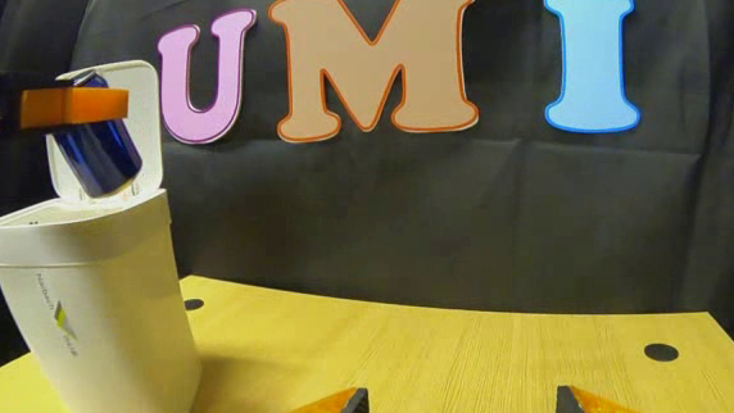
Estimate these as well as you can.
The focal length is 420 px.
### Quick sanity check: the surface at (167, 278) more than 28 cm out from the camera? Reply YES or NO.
YES

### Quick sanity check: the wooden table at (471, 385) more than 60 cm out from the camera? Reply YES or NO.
NO

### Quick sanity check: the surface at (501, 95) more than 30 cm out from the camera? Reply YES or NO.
YES

